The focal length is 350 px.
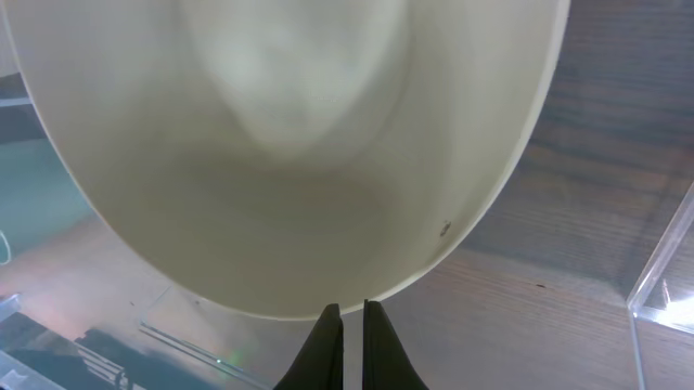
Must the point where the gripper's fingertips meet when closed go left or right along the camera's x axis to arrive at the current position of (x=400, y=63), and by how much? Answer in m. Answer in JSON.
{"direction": "right", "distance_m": 0.024}

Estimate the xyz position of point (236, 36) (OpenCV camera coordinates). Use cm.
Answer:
(-5.3, -7.8, 17.2)

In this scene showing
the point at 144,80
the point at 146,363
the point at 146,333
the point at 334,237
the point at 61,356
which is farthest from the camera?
the point at 61,356

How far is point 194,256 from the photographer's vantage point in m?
0.160

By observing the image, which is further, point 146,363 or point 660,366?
point 146,363

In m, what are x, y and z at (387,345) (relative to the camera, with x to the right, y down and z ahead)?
(0.009, 0.030, 0.070)

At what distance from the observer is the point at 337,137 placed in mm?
172

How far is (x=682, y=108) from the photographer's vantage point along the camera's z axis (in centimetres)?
12.2

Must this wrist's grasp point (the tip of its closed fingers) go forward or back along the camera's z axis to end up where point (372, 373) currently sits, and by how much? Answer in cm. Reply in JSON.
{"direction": "back", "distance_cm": 3.2}

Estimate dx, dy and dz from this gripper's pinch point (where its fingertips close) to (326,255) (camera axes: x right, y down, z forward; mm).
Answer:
(-7, -8, 58)

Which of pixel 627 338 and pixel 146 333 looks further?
pixel 146 333

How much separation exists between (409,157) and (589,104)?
0.231 ft

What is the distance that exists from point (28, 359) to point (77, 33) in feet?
1.955

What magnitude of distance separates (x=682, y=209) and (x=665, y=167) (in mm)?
19

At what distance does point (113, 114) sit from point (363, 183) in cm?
12.8

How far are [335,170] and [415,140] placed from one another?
0.045m

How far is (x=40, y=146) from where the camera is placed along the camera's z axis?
0.800ft

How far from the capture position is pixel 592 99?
0.431 ft

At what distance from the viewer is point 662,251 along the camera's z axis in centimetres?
14.4

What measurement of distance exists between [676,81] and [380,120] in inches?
4.17

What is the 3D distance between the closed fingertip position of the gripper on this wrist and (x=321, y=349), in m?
0.025

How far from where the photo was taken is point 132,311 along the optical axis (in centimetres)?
37.7

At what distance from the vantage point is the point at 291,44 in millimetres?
164

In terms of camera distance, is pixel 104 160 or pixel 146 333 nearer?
pixel 104 160

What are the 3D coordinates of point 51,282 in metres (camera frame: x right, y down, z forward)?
(-0.368, 0.112, 0.438)

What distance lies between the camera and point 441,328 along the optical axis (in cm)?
20.9

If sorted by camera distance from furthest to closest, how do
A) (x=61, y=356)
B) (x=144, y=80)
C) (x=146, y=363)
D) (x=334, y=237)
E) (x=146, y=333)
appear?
1. (x=61, y=356)
2. (x=146, y=363)
3. (x=146, y=333)
4. (x=144, y=80)
5. (x=334, y=237)
